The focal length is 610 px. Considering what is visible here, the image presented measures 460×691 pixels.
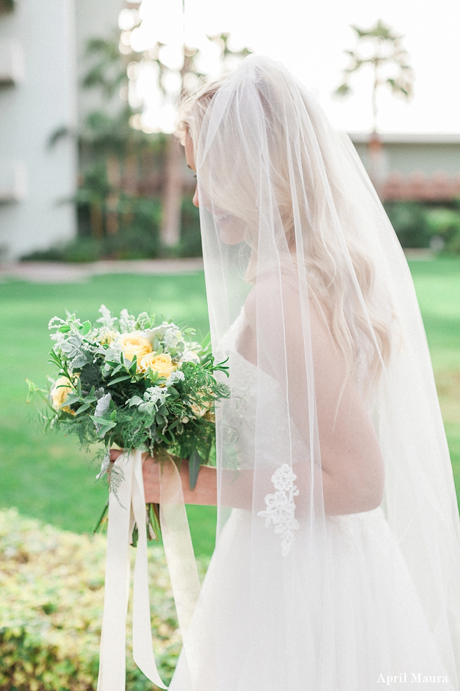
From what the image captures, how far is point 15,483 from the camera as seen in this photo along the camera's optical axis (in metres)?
5.05

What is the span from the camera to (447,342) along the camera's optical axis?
9.47 meters

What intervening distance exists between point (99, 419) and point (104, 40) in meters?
23.7

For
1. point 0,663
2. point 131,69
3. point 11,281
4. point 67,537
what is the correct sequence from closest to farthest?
point 0,663, point 67,537, point 11,281, point 131,69

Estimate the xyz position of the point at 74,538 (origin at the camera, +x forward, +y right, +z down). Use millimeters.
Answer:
(3512, -890, 1100)

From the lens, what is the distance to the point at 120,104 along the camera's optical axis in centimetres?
2423

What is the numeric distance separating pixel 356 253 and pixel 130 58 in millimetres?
22822

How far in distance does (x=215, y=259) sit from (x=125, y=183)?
2268 centimetres

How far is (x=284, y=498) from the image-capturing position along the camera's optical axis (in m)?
1.57

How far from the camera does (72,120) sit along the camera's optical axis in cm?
2200

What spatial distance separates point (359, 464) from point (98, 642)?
1.53 meters

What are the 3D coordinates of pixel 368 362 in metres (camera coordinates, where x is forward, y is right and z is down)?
(1.69, 0.38, 0.05)

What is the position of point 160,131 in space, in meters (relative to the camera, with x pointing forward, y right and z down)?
(22.08, -2.49, -7.68)

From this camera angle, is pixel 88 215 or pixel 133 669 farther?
pixel 88 215

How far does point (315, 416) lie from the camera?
156 centimetres

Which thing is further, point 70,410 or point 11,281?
point 11,281

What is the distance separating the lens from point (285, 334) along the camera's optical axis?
1.55 meters

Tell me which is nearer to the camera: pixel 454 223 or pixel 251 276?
pixel 251 276

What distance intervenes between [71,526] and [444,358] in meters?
5.96

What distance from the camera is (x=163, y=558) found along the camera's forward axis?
11.2 feet

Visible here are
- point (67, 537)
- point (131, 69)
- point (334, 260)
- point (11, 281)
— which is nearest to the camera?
point (334, 260)

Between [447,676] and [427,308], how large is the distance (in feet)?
37.1

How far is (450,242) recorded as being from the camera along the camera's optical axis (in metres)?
23.2
